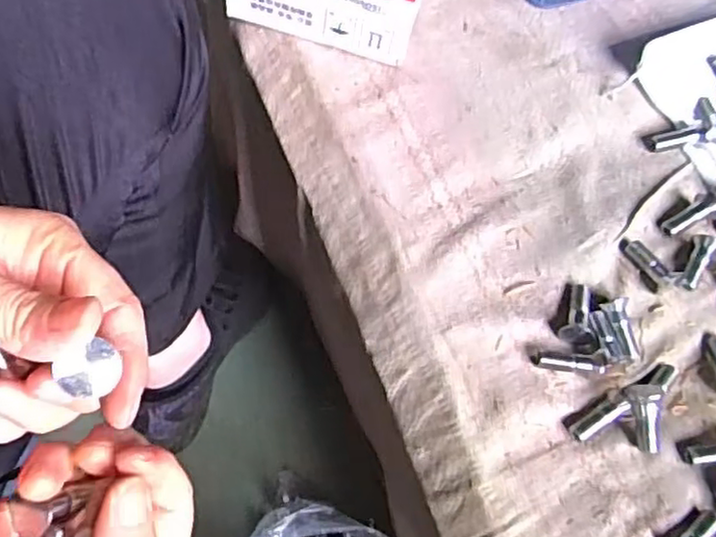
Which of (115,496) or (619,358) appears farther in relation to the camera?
(619,358)

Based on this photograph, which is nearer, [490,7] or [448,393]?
[448,393]

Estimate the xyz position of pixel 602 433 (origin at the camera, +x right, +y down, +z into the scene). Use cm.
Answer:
(13.8, 9.3, 37.7)

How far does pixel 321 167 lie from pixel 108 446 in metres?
0.237

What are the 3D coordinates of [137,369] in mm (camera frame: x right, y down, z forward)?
(-74, 34, 224)

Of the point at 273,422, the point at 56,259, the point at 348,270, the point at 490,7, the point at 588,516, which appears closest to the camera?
the point at 56,259

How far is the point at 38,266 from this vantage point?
22.7cm

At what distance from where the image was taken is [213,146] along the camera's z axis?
61.8 cm

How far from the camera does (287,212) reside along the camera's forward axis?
62.3 cm

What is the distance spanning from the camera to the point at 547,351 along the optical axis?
0.390 m

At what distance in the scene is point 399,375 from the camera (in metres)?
0.387

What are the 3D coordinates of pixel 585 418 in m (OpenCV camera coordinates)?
(0.128, 0.084, 0.376)

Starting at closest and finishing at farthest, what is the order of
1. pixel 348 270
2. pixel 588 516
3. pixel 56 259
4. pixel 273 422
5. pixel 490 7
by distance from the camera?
1. pixel 56 259
2. pixel 588 516
3. pixel 348 270
4. pixel 490 7
5. pixel 273 422

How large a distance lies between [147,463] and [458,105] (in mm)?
317

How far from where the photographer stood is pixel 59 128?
350 mm

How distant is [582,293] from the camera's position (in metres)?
0.399

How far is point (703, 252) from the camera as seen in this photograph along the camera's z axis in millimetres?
418

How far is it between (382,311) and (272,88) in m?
0.178

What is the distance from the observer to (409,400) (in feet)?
1.260

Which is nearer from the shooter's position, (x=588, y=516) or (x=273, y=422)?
(x=588, y=516)

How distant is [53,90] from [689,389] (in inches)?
15.44

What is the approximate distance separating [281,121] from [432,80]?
0.361 feet

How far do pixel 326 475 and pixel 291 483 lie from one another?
35 mm
